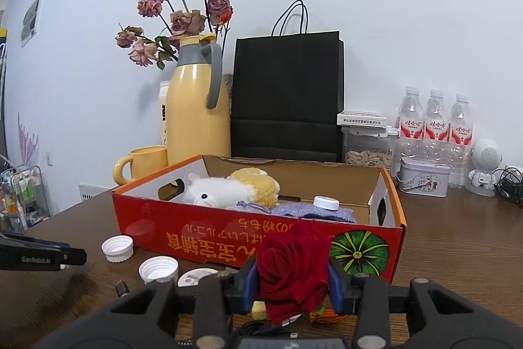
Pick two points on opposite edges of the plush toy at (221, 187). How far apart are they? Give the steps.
True span ≈ 11.5 cm
Endpoints: (186, 187), (279, 188)
Apparent span = √((279 − 186)² + (188 − 187)²) = 93 px
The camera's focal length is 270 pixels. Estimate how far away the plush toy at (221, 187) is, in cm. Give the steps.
Distance from the camera = focal length × true span ÷ apparent span = 270 × 11.5 ÷ 93 = 33.4 cm
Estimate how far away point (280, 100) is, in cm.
57.9
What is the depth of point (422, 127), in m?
0.561
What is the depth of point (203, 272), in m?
0.230
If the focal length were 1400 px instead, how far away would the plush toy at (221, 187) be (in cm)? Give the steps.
Distance from the camera = focal length × true span ÷ apparent span = 1400 × 11.5 ÷ 93 = 173.1 cm
